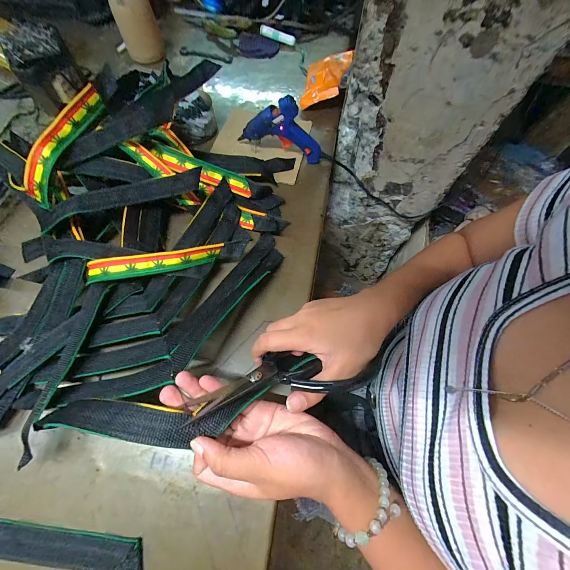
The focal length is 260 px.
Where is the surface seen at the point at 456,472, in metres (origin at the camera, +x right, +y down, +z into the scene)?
(0.115, 0.126, 0.176)

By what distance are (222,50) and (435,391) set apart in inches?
34.80

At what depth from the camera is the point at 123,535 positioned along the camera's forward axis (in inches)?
9.76

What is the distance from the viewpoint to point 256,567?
24.3 cm

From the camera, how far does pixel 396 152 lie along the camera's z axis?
0.403 m

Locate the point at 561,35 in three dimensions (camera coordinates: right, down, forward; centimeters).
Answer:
(27.5, -24.9, 26.1)

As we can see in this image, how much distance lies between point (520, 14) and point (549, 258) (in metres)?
0.254

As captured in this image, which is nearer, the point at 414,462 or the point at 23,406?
the point at 414,462

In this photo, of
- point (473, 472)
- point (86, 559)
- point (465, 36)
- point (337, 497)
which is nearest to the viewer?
point (473, 472)

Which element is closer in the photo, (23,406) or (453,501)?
(453,501)

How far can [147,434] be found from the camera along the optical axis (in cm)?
19.6

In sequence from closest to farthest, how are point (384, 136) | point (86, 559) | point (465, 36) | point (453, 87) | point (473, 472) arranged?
1. point (473, 472)
2. point (86, 559)
3. point (465, 36)
4. point (453, 87)
5. point (384, 136)

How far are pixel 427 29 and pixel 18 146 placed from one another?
58.9cm

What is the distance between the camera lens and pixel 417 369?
0.774ft

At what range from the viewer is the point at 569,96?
0.628 meters

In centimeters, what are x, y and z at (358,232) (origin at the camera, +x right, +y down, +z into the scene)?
(16.9, -12.2, 60.2)

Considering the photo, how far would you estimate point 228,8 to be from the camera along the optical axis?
87.4 centimetres

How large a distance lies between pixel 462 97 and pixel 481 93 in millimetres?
20

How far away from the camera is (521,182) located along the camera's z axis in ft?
1.923

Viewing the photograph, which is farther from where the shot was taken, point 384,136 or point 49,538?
point 384,136

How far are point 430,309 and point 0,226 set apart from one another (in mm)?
595

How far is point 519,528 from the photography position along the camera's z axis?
0.139 metres

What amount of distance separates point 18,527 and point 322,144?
2.170ft
